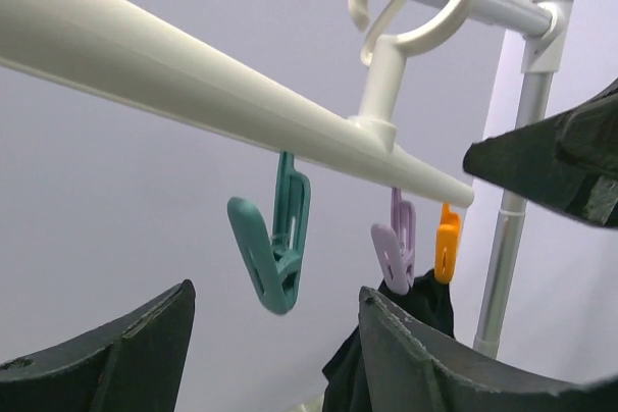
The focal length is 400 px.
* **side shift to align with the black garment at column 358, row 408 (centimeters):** right by 5.2
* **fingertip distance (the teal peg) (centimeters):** 1.5
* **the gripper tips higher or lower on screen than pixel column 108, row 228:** lower
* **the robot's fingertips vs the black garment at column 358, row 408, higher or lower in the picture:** higher
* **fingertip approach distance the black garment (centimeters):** 0.7
